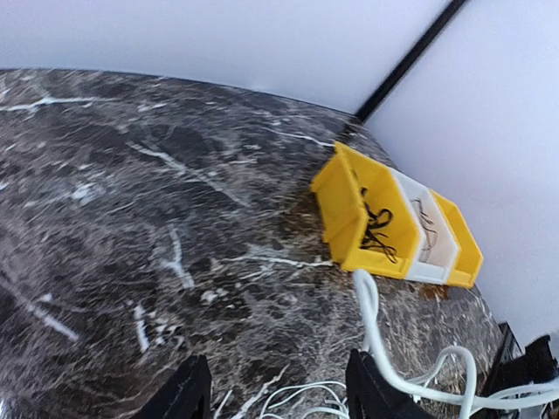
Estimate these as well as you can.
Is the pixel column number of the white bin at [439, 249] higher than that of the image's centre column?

yes

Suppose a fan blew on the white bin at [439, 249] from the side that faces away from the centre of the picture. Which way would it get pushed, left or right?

left

